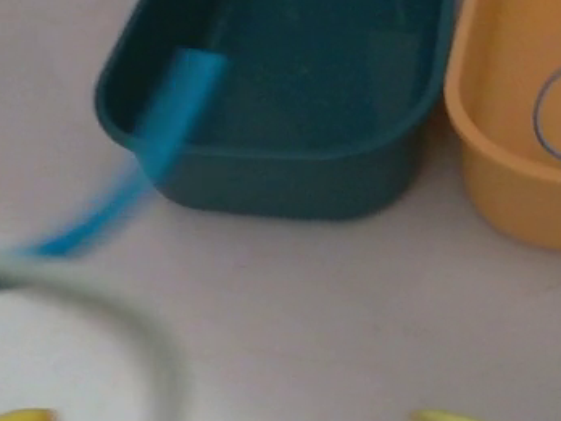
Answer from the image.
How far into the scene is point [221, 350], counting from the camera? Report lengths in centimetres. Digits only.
28.3
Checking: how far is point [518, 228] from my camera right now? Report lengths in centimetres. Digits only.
27.5
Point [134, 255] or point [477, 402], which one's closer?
point [477, 402]
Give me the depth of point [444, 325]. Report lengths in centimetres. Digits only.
27.3
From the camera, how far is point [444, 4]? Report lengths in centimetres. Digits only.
29.3
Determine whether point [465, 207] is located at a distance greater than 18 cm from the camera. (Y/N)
Y
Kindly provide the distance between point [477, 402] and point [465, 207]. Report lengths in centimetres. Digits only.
9.4
